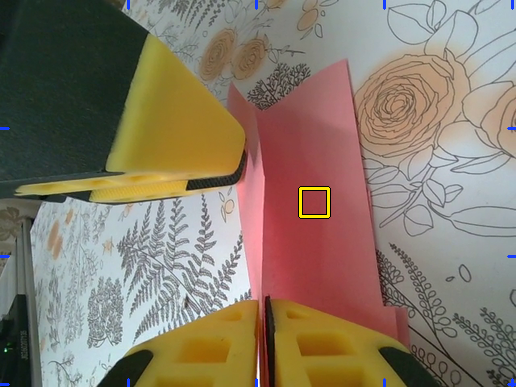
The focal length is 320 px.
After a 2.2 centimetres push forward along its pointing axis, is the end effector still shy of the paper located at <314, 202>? yep
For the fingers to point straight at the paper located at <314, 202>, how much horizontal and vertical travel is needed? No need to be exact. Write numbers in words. two centimetres right, two centimetres up
